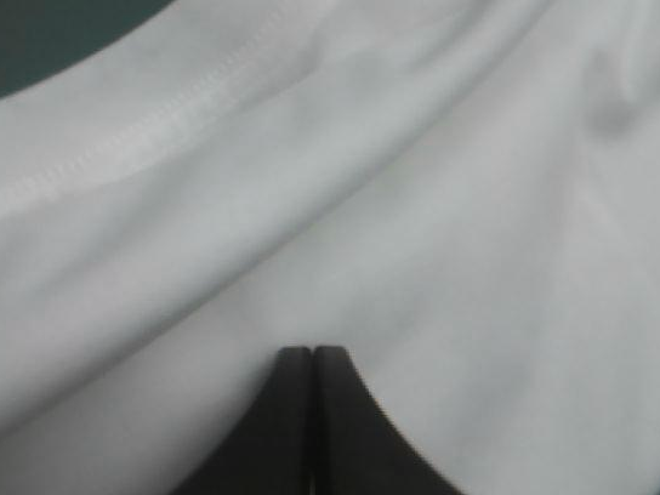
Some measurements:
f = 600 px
Operator: What distance separates the point at (x=557, y=353) from the camera, in millimetres? No need to be exact. Format: JSON
Robot: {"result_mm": 158}
Operator: Next, the distance between the point at (x=337, y=146) and the point at (x=629, y=347). I need it in millimetres. No need to be exact. Format: JSON
Robot: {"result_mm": 98}
Operator: Is a stitched hem visible? Format: JSON
Robot: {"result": true}
